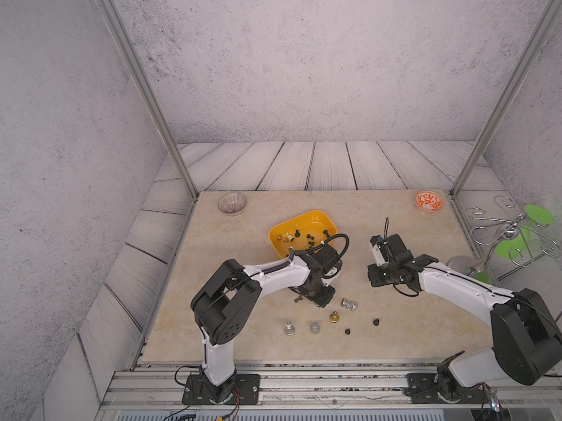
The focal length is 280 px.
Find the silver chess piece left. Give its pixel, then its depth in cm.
(289, 330), 83.7 cm
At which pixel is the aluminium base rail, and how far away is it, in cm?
(339, 384), 75.9 cm
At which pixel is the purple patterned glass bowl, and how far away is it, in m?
(232, 203), 1.167 m
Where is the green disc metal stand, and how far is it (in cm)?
(515, 234), 74.6 cm
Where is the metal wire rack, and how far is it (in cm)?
(506, 226), 75.4 cm
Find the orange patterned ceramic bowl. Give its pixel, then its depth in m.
(429, 202), 1.166 m
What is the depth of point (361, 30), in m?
0.796
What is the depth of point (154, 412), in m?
0.721
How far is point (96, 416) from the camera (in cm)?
71.6
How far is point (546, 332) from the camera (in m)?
0.445
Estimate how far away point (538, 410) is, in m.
0.720
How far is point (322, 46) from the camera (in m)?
0.828
